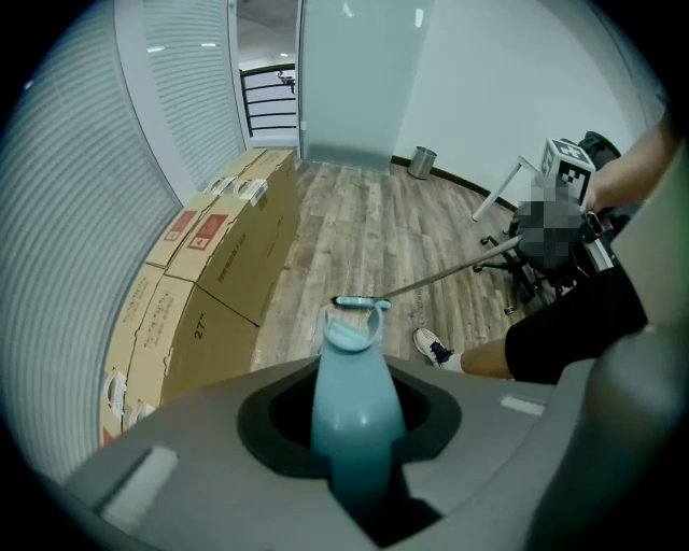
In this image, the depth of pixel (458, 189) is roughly 157cm.
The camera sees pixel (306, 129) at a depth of 122cm.
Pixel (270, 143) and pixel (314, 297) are 217cm apart.
